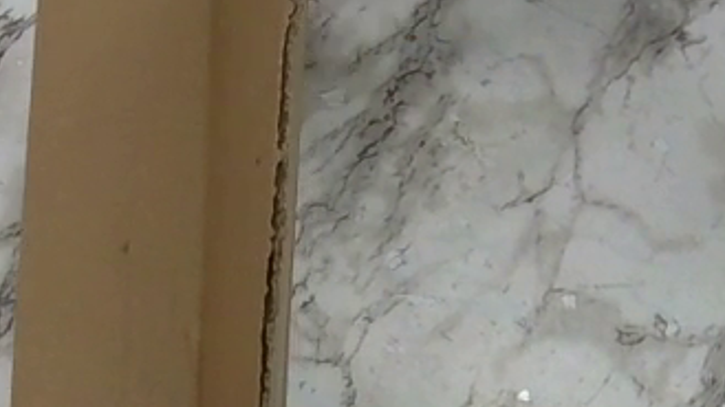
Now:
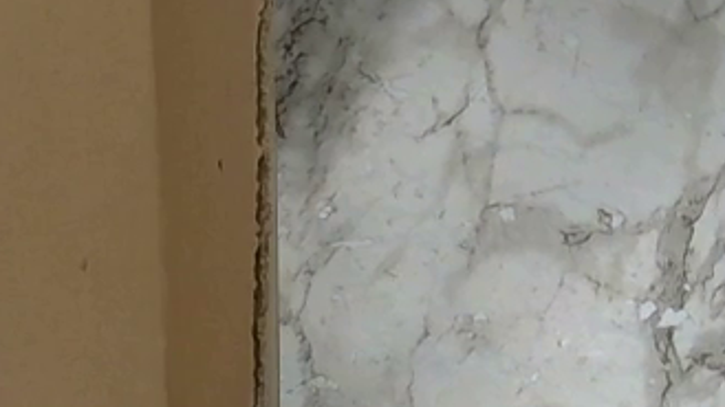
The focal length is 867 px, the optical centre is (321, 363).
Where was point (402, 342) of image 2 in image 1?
[444, 406]
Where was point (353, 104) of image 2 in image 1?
[442, 162]
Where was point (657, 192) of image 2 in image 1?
[714, 309]
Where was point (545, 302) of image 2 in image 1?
[588, 395]
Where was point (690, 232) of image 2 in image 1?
out of view
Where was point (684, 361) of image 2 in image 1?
out of view
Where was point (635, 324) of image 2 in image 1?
out of view
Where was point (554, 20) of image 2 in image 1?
[648, 122]
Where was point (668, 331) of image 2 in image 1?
out of view
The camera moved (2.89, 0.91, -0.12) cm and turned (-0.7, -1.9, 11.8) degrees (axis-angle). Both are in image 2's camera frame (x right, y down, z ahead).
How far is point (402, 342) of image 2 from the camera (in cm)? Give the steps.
Match in image 1: (444, 406)
Lens distortion: small
Without the rotation = (444, 406) rotated by (0.7, 1.9, -11.8) degrees = (478, 367)
Parallax in x = 478 - 402 = 76 px
Pixels from centre = 478 - 321 = 157 px
Depth = (focal length * move right - pixels from centre * move ahead) / parallax = (867 * 2.89 - 157 * (-0.12)) / 76 = (2505.63 - (-18.84)) / 76 = 2524.47 / 76 = 33.2 cm
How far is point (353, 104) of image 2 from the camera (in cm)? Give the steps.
Match in image 1: (442, 162)
Lens distortion: small
Without the rotation = (442, 162) rotated by (0.7, 1.9, -11.8) degrees = (426, 126)
Parallax in x = 426 - 353 = 73 px
Pixels from centre = 426 - 321 = 105 px
Depth = (focal length * move right - pixels from centre * move ahead) / parallax = (867 * 2.89 - 105 * (-0.12)) / 73 = (2505.63 - (-12.6)) / 73 = 2518.23 / 73 = 34.5 cm
